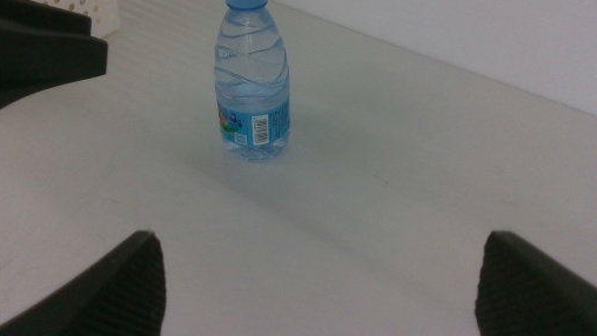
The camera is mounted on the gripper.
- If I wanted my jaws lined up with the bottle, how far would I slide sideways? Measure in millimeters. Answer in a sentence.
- To be in line with the bottle, the fingertips should slide 42 mm to the left.
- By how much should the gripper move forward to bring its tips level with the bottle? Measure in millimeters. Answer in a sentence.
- To be level with the bottle, the gripper must still advance 297 mm.
